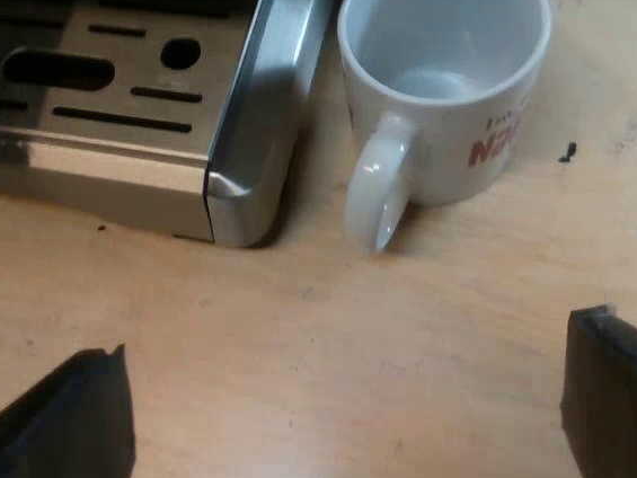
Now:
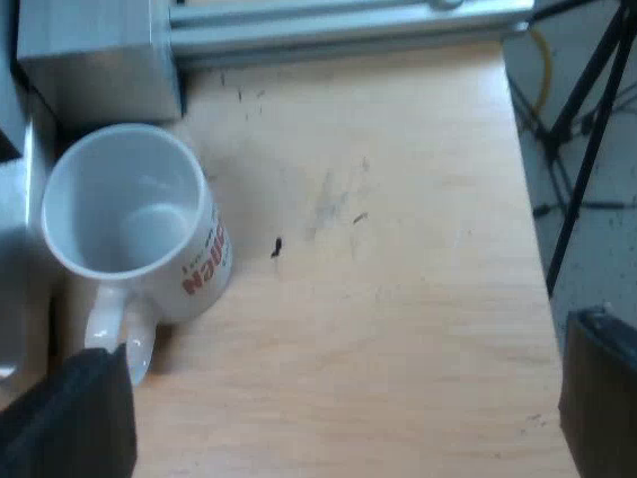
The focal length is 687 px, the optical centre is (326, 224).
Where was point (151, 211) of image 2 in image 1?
[435, 75]
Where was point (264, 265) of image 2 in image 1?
[547, 169]
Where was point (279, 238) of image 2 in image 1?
[573, 143]
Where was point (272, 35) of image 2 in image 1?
out of view
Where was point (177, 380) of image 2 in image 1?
[414, 267]
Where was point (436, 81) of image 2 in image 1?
out of view
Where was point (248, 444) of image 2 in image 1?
[484, 364]
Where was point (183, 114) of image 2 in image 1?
out of view
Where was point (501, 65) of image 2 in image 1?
out of view
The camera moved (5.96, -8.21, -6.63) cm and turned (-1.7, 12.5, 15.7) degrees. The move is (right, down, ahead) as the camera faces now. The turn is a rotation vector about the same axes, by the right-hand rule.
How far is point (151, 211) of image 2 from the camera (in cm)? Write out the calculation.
In image 1: (435, 75)
Lens distortion: small
With the camera's turn undone = (435, 75) rotated by (1.7, -12.5, -15.7) degrees = (239, 51)
Parallax in y = 51 - 211 = -160 px
Pixels from centre = 51 - 224 = -173 px
Depth = (focal length × move down - pixels from centre × move ahead) / parallax = (687 × (-8.21) - (-173) × (-6.63)) / (-160) = (-5640.27 - 1146.99) / (-160) = -6787.26 / (-160) = 42.4 cm
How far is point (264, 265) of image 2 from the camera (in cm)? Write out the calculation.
In image 1: (547, 169)
Lens distortion: small
With the camera's turn undone = (547, 169) rotated by (1.7, -12.5, -15.7) degrees = (368, 116)
Parallax in y = 116 - 265 = -149 px
Pixels from centre = 116 - 224 = -108 px
Depth = (focal length × move down - pixels from centre × move ahead) / parallax = (687 × (-8.21) - (-108) × (-6.63)) / (-149) = (-5640.27 - 716.04) / (-149) = -6356.31 / (-149) = 42.7 cm
